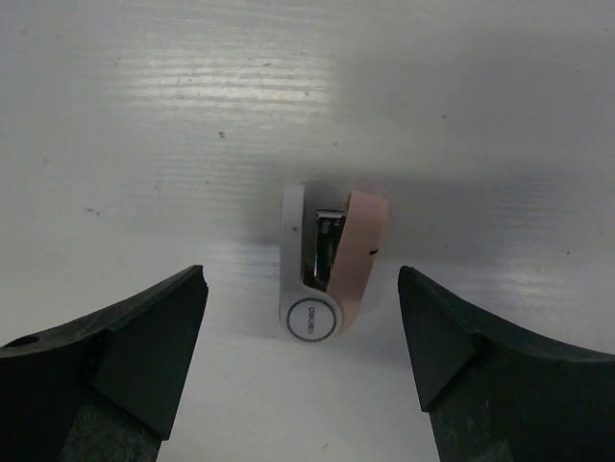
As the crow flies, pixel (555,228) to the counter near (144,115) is 7.2 inches.
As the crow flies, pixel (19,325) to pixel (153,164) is 5.2 inches.
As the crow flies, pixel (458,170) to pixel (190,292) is 4.5 inches.
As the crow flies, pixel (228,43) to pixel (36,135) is 4.0 inches.
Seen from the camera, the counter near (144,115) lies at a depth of 6.4 inches.
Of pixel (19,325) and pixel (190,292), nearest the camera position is pixel (190,292).
